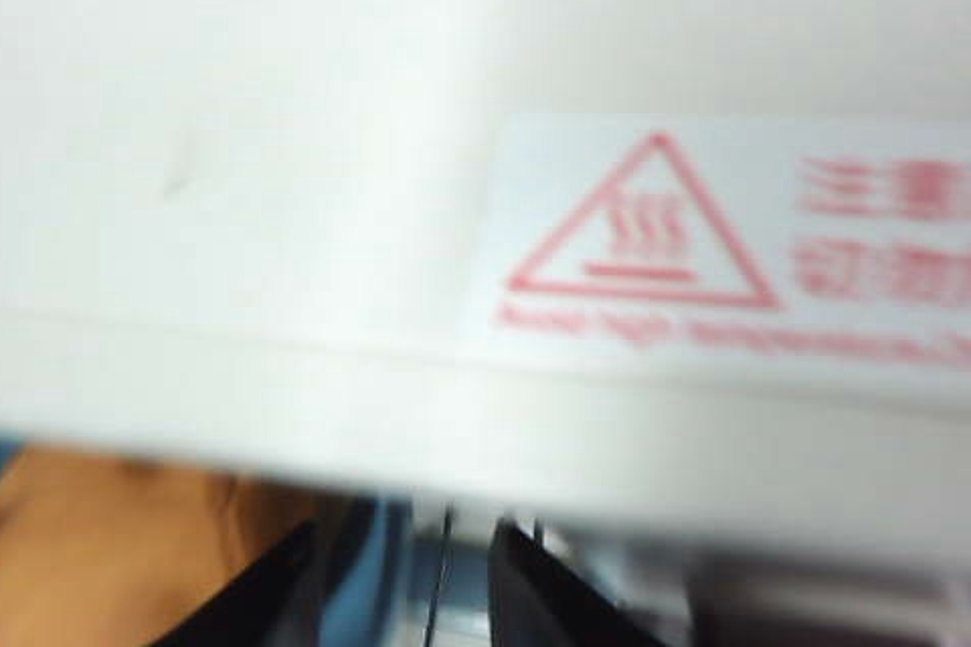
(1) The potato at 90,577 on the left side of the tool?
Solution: yes
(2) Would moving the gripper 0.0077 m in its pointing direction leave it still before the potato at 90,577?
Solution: yes
